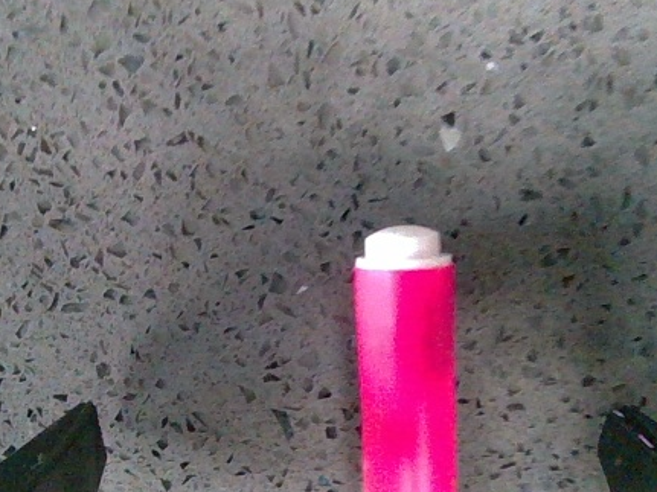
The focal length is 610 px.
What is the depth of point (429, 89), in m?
0.10
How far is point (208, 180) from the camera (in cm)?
10.2
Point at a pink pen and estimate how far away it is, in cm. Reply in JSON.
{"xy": [407, 431], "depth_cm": 9.2}
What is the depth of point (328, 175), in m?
0.10
